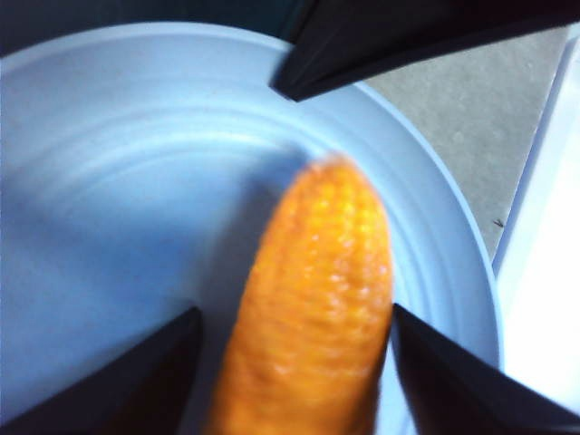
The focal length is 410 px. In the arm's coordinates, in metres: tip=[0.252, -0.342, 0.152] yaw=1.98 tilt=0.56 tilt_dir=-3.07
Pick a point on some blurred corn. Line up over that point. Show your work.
Blurred corn: at (313, 300)
Going straight down, the gripper lands at: (300, 316)
Error right in the picture ≈ -0.001 m
Error up in the picture ≈ 0.006 m
Picture right, in the arm's axes = (cos(yaw), sin(yaw)) = (cos(1.98), sin(1.98)) = (-0.398, 0.917)
Picture up, in the arm's axes = (-sin(yaw), cos(yaw)) = (-0.917, -0.398)
Move = error right · picture right + error up · picture up = -0.001 · (-0.398, 0.917) + 0.006 · (-0.917, -0.398) = (-0.005, -0.003) m
Goal = tip + move = (0.252, -0.342) + (-0.005, -0.003) = (0.247, -0.345) m
Distance to move = √((-0.005)² + (-0.003)²) = 0.006 m
Lined up to begin with (within 0.02 m)? 0.006 < 0.02, so yes
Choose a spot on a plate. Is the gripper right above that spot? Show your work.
Plate: at (110, 181)
Going straight down, the gripper lands at: (300, 316)
Error right in the picture ≈ -0.057 m
Error up in the picture ≈ 0.041 m
Picture right, in the arm's axes = (cos(yaw), sin(yaw)) = (cos(1.98), sin(1.98)) = (-0.398, 0.917)
Picture up, in the arm's axes = (-sin(yaw), cos(yaw)) = (-0.917, -0.398)
Move = error right · picture right + error up · picture up = -0.057 · (-0.398, 0.917) + 0.041 · (-0.917, -0.398) = (-0.015, -0.069) m
Goal = tip + move = (0.252, -0.342) + (-0.015, -0.069) = (0.237, -0.411) m
Distance to move = √((-0.015)² + (-0.069)²) = 0.071 m
Lined up (within 0.02 m)? 0.071 ≥ 0.02, so no
